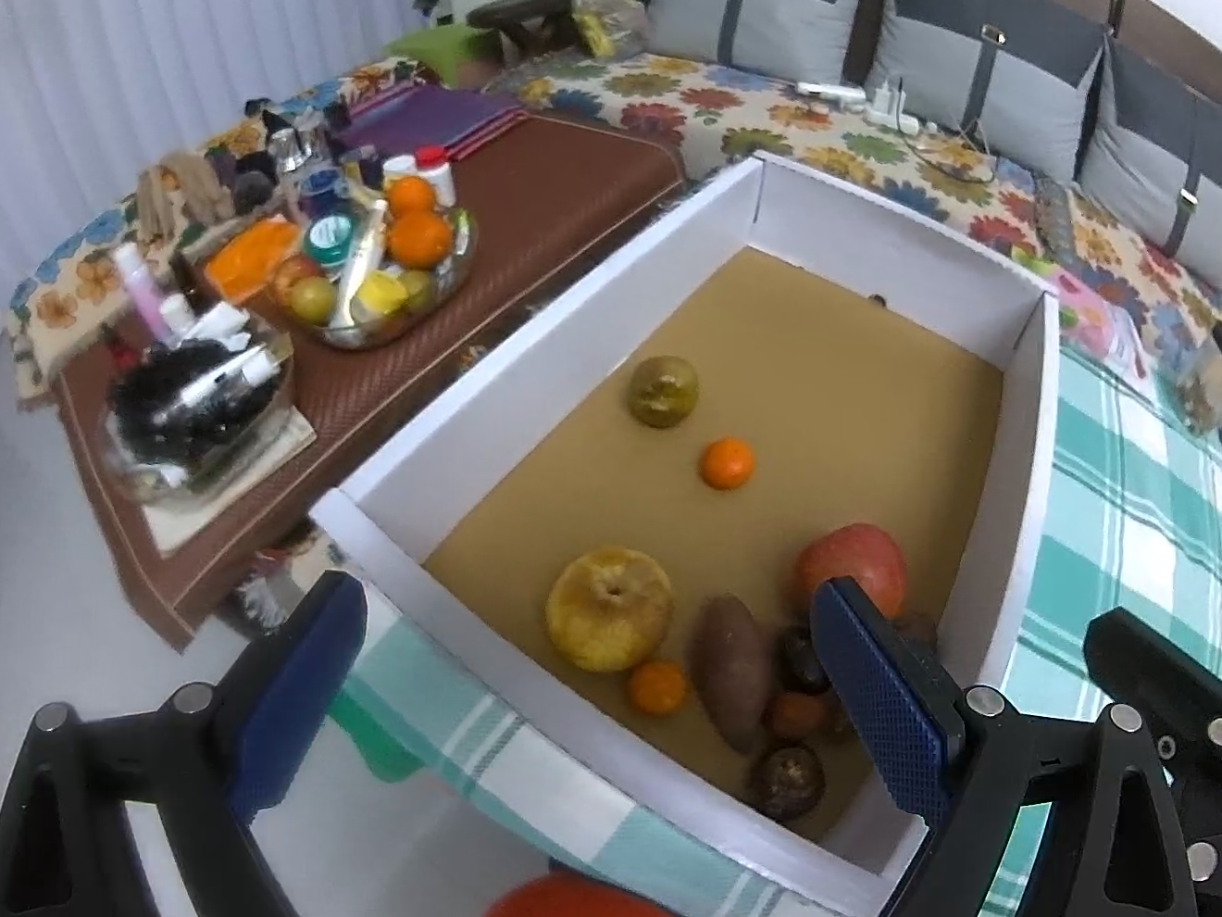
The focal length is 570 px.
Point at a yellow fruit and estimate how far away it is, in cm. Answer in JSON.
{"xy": [609, 606], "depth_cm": 27.0}
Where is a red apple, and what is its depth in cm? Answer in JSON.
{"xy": [861, 551], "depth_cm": 27.2}
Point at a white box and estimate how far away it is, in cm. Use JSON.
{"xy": [408, 497], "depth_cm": 29.8}
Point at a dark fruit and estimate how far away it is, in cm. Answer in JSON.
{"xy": [784, 785], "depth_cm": 23.0}
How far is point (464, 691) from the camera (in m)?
0.292
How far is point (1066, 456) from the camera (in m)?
0.371
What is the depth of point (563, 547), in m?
0.347
